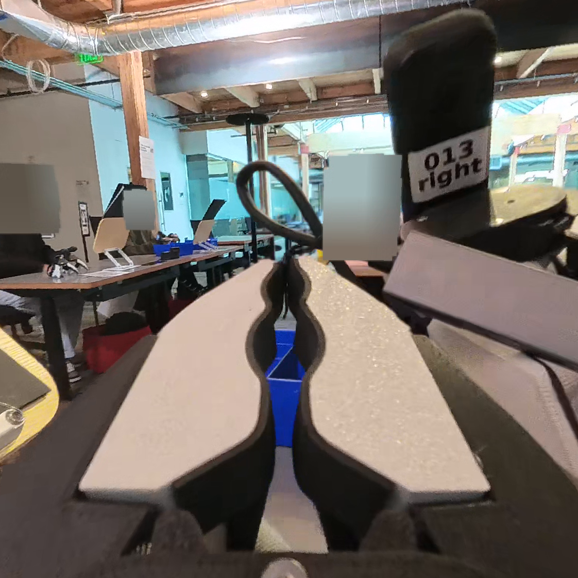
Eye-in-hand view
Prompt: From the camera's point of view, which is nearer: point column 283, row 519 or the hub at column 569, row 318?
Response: Between point column 283, row 519 and the hub at column 569, row 318, the one that comes first in depth is the hub at column 569, row 318.

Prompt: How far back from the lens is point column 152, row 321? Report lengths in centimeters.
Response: The z-distance from the camera to point column 152, row 321 is 347.5 centimeters.

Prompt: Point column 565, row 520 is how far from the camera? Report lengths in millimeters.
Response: The distance from the camera to point column 565, row 520 is 59 millimeters.

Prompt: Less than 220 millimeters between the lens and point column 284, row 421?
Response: Nope

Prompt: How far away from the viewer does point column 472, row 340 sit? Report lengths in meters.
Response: In this image, the depth of point column 472, row 340 is roughly 0.119 meters.

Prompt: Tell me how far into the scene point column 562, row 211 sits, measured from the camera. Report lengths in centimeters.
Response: The z-distance from the camera to point column 562, row 211 is 17.3 centimeters.

